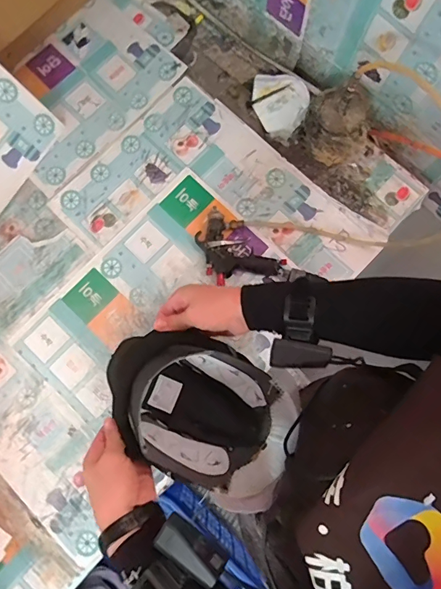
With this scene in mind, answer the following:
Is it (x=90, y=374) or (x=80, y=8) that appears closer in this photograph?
(x=90, y=374)

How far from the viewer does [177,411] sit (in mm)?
598

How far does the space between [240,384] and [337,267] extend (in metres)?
0.337

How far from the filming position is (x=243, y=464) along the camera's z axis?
1.905 ft

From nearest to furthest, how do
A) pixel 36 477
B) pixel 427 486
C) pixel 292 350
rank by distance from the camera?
pixel 427 486 → pixel 292 350 → pixel 36 477

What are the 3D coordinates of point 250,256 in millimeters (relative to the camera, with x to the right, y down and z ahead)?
(56, -71, 786)

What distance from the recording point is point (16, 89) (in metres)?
0.789

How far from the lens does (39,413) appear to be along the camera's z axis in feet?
2.541

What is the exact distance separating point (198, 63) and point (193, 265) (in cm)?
44.3

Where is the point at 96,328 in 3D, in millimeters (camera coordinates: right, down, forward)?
(-230, 64, 788)

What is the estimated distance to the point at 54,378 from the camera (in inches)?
30.77

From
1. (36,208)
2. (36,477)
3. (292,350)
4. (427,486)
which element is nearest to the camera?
(427,486)

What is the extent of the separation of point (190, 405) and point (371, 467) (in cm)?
31.5

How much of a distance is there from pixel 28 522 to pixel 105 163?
0.675 metres

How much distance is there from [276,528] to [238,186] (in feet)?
1.935

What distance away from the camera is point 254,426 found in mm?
603

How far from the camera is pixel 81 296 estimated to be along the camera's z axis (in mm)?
804

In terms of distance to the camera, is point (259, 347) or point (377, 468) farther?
point (259, 347)

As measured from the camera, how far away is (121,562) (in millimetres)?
413

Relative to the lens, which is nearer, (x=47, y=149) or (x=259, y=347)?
(x=259, y=347)

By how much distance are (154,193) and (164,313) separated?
36.3 centimetres

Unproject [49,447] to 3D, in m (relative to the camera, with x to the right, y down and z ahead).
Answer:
(-0.307, 0.275, 0.765)

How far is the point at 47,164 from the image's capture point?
85.8cm
